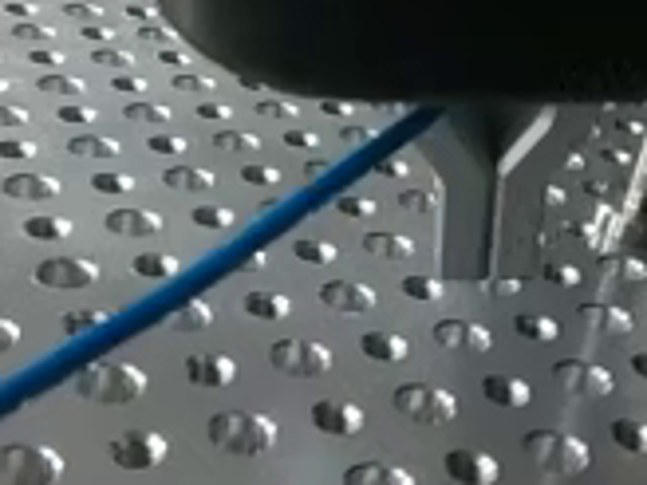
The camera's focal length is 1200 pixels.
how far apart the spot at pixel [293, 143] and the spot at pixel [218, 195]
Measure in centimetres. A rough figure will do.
About 3 centimetres
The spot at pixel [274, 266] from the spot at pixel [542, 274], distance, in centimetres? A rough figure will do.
About 5 centimetres
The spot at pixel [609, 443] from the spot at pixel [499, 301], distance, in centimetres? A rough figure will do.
About 4 centimetres
